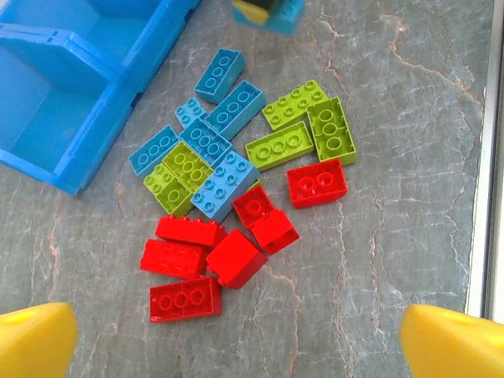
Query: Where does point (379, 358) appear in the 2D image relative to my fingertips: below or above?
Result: below
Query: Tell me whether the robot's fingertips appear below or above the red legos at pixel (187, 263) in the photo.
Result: below
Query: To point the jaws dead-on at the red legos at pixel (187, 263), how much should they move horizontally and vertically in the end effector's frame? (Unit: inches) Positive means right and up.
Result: -1.8, -4.6
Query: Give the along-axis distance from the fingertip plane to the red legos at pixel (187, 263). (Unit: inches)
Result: 7.1
